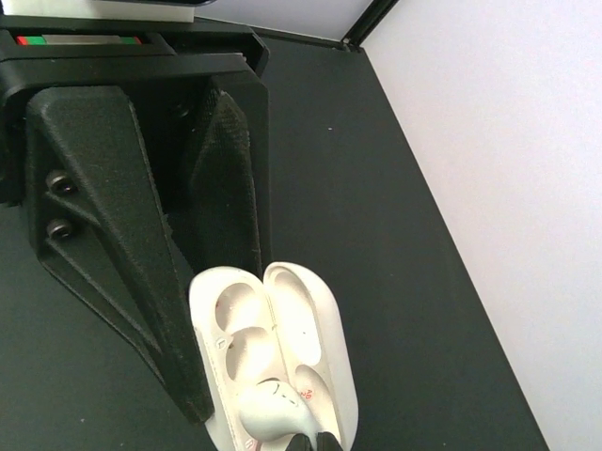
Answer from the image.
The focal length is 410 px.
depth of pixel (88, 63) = 3.8 inches.
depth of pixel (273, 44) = 28.3 inches.
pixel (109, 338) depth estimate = 15.7 inches.
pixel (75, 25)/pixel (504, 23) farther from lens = Pixel (504, 23).
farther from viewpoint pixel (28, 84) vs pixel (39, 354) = Pixel (39, 354).
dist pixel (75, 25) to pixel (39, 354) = 14.1 inches.
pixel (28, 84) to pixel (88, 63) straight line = 0.6 inches.
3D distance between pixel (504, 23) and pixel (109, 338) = 28.6 inches.
